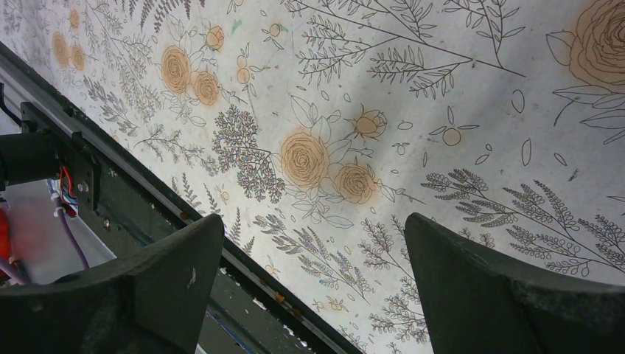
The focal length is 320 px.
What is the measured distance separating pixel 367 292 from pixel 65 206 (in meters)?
0.481

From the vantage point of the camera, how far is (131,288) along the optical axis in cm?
7.6

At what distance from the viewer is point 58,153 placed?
16.29 inches

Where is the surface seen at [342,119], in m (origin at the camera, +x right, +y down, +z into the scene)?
(0.017, -0.038, 0.199)

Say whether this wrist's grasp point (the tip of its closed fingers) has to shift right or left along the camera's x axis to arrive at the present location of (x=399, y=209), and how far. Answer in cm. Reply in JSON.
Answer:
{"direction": "right", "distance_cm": 5.2}

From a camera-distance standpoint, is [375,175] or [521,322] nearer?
[521,322]

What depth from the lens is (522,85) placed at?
0.480ft

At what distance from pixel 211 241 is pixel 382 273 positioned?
0.123 m

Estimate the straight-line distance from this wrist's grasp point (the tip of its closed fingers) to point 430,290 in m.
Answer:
0.059

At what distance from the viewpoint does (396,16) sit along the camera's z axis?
16.9 cm

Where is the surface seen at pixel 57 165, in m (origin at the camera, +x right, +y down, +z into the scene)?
(-0.342, -0.020, 0.418)

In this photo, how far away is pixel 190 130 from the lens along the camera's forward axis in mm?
281

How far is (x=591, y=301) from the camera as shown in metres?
0.048

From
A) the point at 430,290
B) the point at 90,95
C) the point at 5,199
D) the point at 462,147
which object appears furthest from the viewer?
the point at 5,199

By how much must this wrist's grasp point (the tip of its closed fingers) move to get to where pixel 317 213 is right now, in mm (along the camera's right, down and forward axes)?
(2, 5, 78)

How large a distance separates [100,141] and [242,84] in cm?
25.3

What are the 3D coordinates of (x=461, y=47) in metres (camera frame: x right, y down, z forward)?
(0.072, -0.066, 0.156)

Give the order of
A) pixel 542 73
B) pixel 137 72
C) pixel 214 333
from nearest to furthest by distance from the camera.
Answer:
pixel 542 73 → pixel 137 72 → pixel 214 333

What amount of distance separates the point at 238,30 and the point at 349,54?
0.091m

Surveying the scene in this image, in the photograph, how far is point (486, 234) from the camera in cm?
17.0

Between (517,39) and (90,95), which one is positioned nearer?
(517,39)

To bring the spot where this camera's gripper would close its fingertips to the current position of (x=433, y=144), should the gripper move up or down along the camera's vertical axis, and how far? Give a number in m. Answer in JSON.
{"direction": "up", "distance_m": 0.038}

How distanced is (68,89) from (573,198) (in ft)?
1.640

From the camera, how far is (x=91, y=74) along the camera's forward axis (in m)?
0.349

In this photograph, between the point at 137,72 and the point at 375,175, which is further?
the point at 137,72

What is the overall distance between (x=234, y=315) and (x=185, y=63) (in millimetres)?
236

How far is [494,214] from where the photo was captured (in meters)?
0.166
